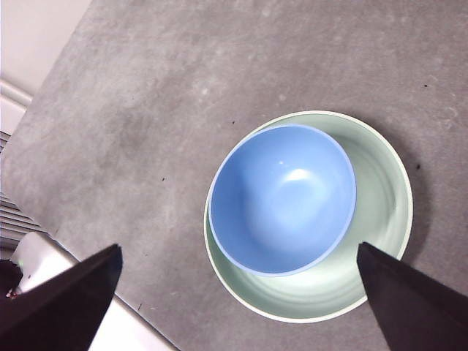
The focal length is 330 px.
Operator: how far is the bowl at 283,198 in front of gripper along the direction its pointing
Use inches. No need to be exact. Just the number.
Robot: 8
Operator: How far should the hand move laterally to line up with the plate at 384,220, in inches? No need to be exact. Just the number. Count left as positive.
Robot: -5
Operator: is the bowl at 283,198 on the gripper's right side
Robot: Yes
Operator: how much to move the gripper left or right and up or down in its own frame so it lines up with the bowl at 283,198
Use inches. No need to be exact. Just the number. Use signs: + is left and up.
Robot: (-2, -3)
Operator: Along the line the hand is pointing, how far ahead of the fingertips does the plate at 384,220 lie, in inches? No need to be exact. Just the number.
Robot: 6
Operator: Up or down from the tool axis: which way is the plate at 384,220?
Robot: down
